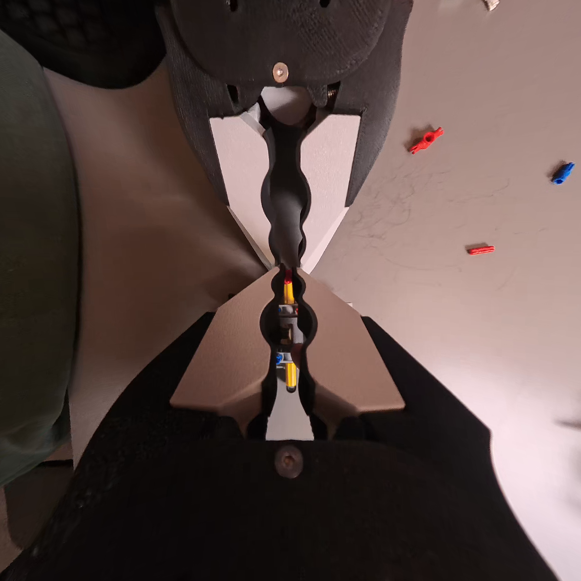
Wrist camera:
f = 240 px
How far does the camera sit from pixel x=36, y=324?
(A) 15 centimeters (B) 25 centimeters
A
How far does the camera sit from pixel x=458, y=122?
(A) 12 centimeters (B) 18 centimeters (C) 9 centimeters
B
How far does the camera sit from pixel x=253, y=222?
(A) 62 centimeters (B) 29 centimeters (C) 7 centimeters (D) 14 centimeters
D
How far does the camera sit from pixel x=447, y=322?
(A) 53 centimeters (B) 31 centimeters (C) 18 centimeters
C
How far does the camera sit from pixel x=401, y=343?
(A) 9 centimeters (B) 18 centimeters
B
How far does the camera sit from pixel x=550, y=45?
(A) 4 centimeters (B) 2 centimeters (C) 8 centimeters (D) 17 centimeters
D
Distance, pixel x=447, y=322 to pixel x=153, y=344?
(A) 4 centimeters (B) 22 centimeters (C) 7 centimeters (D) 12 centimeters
B
